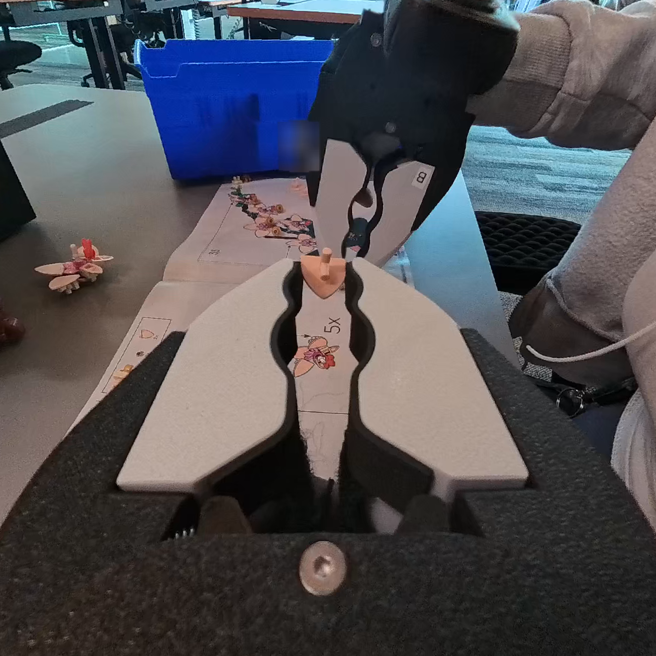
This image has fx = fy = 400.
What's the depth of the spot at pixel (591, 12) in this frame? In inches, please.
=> 9.2in.
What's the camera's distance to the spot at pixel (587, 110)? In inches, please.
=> 10.1in.
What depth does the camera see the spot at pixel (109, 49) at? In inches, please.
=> 106.5in.
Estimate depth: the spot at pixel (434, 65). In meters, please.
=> 0.130m.
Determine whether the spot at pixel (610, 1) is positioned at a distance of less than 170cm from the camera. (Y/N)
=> N.
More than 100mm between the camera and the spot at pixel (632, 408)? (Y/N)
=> Y.
